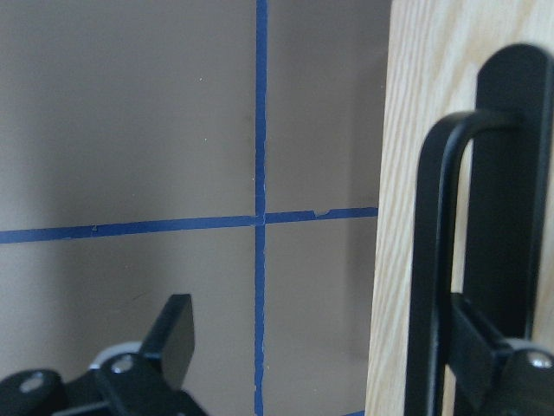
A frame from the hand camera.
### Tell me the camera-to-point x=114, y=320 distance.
34.7 centimetres.

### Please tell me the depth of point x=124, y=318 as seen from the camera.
35.0 centimetres.

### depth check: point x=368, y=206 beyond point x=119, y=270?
Yes.

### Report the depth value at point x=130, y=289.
34.6 centimetres.

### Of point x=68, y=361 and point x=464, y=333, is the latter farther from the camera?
No.

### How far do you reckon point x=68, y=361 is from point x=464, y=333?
33.7 centimetres.

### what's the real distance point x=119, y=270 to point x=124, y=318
4.4 centimetres.

